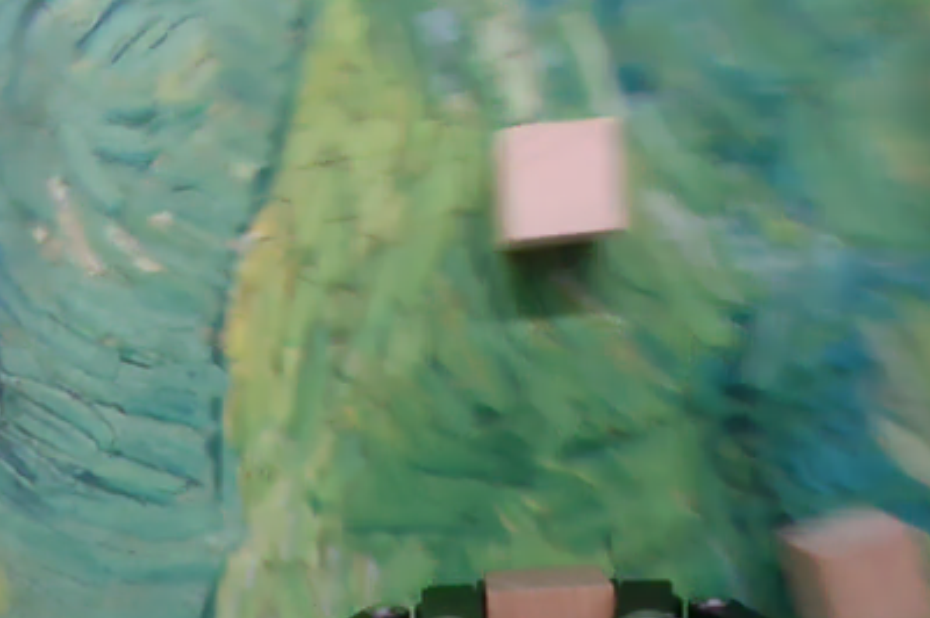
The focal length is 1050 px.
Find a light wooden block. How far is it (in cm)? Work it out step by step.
Location: (861, 577)
Edge pixels: (795, 602), (927, 564)
Apparent span = √((927 − 795)² + (602 − 564)²) = 137 px
True span ≈ 4.0 cm
Distance from the camera = focal length × true span / apparent span = 1050 × 4.0 / 137 = 30.7 cm
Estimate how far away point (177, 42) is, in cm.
29.0
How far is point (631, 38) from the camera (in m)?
0.31
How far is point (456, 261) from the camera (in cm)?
30.2
